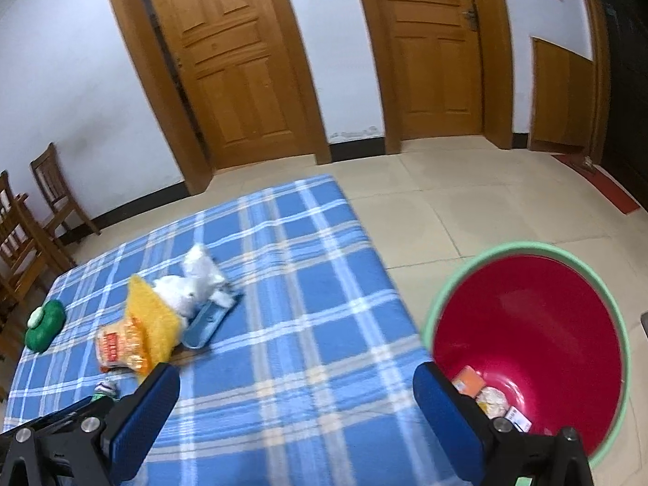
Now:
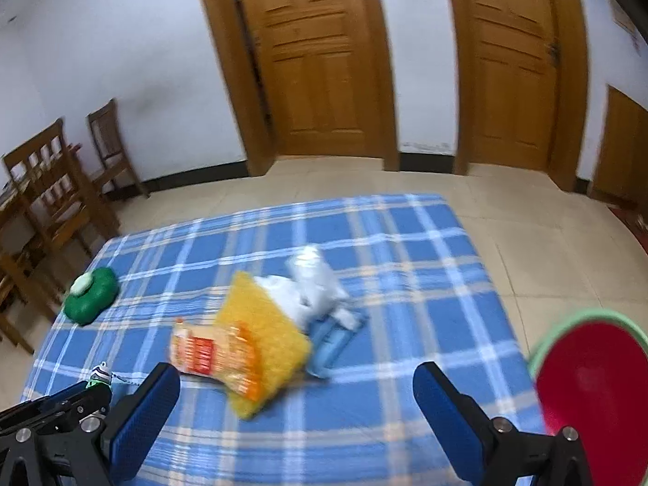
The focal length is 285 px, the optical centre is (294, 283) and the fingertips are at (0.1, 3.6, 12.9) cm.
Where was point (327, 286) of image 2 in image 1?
[205, 275]
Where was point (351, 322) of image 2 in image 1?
[227, 301]
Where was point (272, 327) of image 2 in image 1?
[152, 313]
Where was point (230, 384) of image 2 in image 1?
[130, 365]
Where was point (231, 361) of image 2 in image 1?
[128, 345]
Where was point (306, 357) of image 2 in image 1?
[176, 332]
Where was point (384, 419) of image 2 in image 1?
[256, 379]
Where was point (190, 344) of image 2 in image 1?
[105, 341]
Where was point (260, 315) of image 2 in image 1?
[145, 306]
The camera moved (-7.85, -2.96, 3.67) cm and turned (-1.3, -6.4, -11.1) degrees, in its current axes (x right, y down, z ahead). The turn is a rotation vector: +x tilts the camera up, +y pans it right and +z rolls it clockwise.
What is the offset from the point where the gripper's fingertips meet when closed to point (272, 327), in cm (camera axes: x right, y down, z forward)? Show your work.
Match in image 1: (152, 313)
Lens distortion: too large to triangulate
Depth ≈ 18.4 cm
Right of the camera = (x − centre x) × depth / focal length = (272 − 294) × 18.4 / 285 = -1.4 cm
Down from the camera = (y − centre y) × depth / focal length = (327 − 283) × 18.4 / 285 = 2.8 cm
Offset = (right, down, depth) − fingertips = (-1.4, 2.8, 18.4) − (0.1, 3.6, 12.9) = (-1.5, -0.8, 5.5) cm
Between the fingers? no
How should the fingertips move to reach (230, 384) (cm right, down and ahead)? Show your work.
Match in image 1: (130, 365)
Lens distortion: too large to triangulate
Depth ≈ 17.6 cm
Right of the camera ≈ -4.2 cm
Down from the camera ≈ 6.7 cm
Offset = (right, down, depth) − fingertips = (-4.2, 6.7, 17.6) − (0.1, 3.6, 12.9) = (-4.3, 3.1, 4.7) cm
Between the fingers? no
